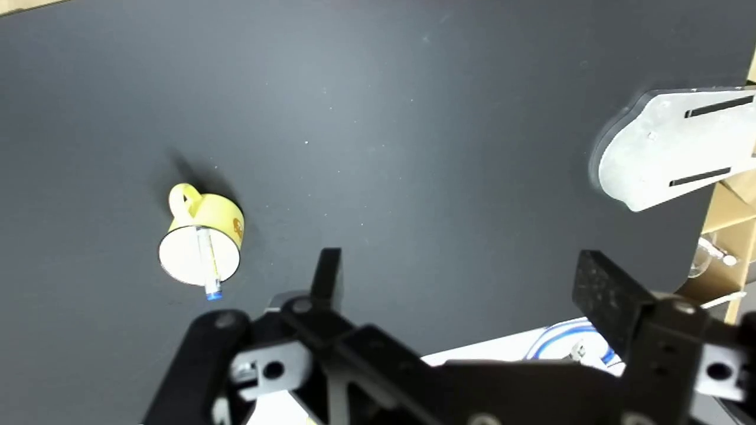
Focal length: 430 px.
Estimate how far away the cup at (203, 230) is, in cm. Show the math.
Physical span ≈ 12.0 cm
Opposite edges: (193, 284), (211, 193)
Apparent span = √((211 - 193)² + (284 - 193)²) = 93 px
Depth = focal length · physical span / apparent span = 430 · 12.0 / 93 = 55.5 cm
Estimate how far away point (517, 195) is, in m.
0.665
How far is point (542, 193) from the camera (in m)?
0.672
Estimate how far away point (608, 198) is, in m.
0.700
